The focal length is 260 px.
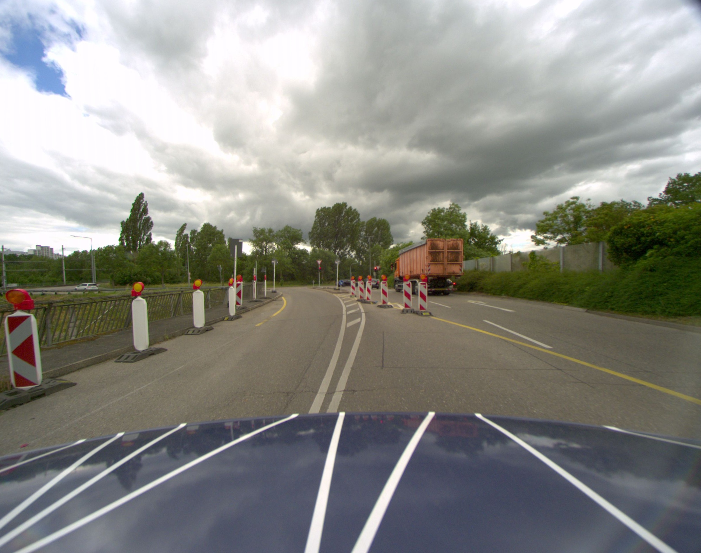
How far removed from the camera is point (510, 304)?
1362 cm

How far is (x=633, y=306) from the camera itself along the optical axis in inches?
313

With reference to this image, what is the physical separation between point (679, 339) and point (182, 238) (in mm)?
86795

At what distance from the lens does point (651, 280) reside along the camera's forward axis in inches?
315

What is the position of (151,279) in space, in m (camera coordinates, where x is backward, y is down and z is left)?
(-62.62, 0.77, 48.55)

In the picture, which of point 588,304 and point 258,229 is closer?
point 588,304

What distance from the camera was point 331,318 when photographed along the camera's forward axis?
10108 millimetres

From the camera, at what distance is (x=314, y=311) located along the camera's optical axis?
39.9 ft

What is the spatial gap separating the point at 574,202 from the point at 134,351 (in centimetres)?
1757

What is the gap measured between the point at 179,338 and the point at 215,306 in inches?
246

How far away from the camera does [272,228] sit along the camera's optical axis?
2844 inches

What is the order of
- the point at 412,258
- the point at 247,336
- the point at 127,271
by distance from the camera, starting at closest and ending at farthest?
the point at 247,336 → the point at 412,258 → the point at 127,271

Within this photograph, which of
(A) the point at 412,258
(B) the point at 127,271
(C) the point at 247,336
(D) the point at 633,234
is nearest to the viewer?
(C) the point at 247,336

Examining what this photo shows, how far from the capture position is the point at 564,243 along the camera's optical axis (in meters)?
14.7

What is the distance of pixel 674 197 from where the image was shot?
90.4ft

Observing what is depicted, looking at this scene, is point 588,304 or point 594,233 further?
point 594,233

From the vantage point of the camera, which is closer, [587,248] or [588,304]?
[588,304]

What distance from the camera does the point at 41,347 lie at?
23943 millimetres

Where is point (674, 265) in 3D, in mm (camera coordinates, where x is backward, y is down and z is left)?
(-7772, -295, -9077)

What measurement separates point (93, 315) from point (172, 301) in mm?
2944

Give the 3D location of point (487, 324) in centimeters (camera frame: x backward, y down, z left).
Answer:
(-883, 158, -445)

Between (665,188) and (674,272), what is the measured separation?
30.5 metres

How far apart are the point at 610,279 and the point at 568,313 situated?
5.54ft
